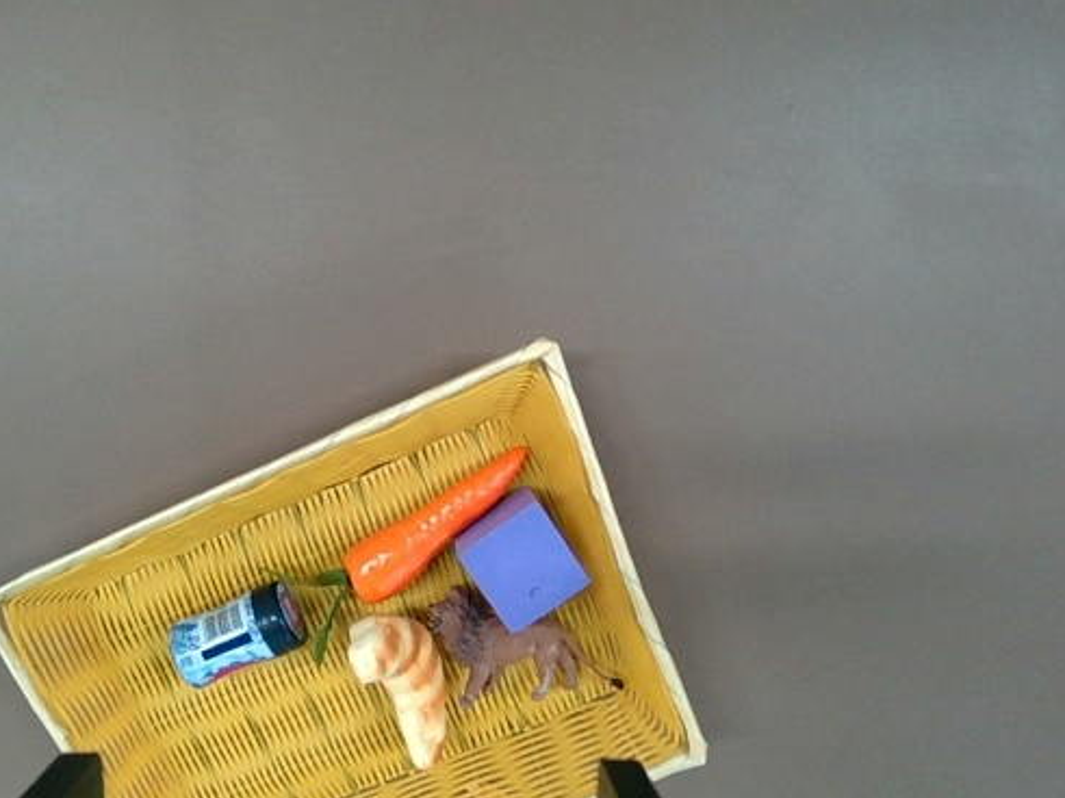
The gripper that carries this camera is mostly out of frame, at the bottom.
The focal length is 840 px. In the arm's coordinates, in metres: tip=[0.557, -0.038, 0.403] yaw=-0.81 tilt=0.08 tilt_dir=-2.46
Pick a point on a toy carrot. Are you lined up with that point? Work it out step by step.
Toy carrot: pixel (398, 554)
Going straight down, the gripper lands at: (395, 452)
Gap right in the image: about 0.001 m
Gap up in the image: about -0.064 m
Image right, in the arm's axes = (cos(yaw), sin(yaw)) = (cos(-0.81), sin(-0.81)) = (0.689, -0.724)
Image up, in the arm's axes = (-sin(yaw), cos(yaw)) = (0.724, 0.689)
Move = gap right * image right + gap up * image up = 0.001 * (0.689, -0.724) + (-0.064) * (0.724, 0.689) = (-0.046, -0.045) m
Target = tip + move = (0.557, -0.038) + (-0.046, -0.045) = (0.511, -0.083) m
Distance to move = sqrt((-0.046)^2 + (-0.045)^2) = 0.064 m
Lined up (within 0.02 m)? 0.064 >= 0.02, so no
